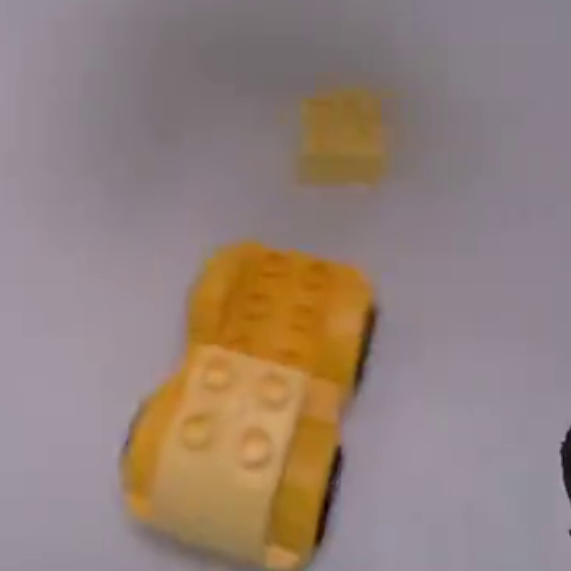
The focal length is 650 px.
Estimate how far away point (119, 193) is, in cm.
27.2
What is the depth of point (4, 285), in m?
0.25
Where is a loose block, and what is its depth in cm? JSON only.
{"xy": [343, 135], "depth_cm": 25.8}
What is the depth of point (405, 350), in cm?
22.3
